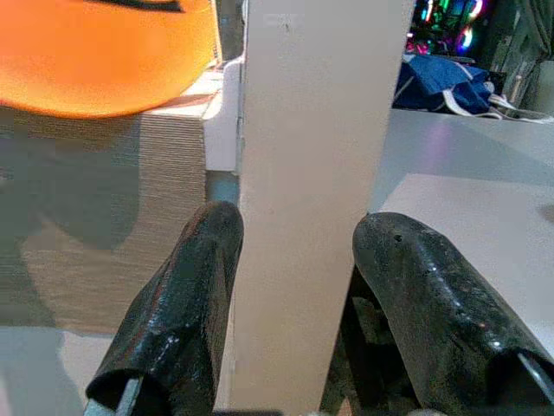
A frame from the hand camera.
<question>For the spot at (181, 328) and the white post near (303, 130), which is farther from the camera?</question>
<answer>the white post near (303, 130)</answer>
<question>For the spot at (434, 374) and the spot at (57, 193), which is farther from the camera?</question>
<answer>the spot at (57, 193)</answer>
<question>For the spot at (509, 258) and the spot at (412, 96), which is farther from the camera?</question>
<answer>the spot at (412, 96)</answer>
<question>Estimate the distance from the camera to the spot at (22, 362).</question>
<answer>approximately 359 mm</answer>
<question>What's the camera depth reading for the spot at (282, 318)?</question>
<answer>approximately 312 mm</answer>
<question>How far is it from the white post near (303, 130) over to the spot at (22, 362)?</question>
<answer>approximately 370 mm</answer>
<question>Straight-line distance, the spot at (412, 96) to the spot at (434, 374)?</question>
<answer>approximately 946 mm</answer>
